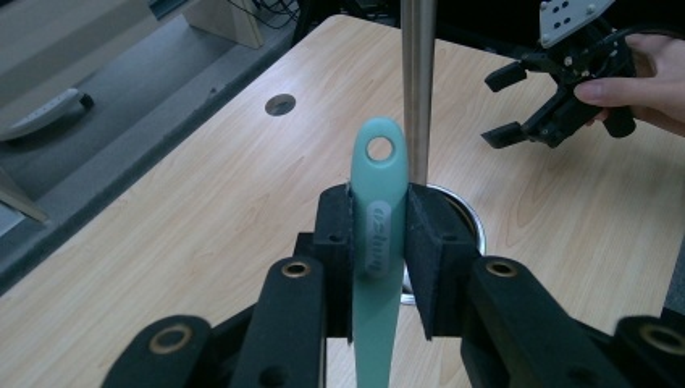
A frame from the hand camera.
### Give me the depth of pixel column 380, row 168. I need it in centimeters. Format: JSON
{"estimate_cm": 10.0}

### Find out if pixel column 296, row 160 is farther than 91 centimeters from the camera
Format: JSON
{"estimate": false}

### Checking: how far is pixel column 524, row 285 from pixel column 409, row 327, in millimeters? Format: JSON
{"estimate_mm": 292}

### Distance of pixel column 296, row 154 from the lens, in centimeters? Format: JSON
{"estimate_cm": 47.9}

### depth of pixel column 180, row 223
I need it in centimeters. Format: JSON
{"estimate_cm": 44.5}

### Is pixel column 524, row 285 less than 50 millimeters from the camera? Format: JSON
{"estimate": false}

